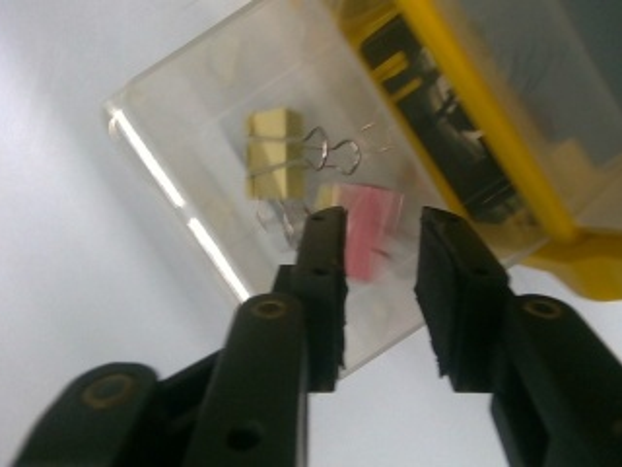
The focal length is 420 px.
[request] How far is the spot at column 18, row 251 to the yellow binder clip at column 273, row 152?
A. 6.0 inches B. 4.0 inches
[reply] A
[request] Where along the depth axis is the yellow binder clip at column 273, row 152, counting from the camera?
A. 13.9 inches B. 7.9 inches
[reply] B
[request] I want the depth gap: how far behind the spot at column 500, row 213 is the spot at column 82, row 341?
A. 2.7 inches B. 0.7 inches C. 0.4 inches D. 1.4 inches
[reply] D
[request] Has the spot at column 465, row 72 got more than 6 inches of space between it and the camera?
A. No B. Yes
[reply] A
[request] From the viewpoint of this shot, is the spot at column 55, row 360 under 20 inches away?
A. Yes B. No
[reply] A
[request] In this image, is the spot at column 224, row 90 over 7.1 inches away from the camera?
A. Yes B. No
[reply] A
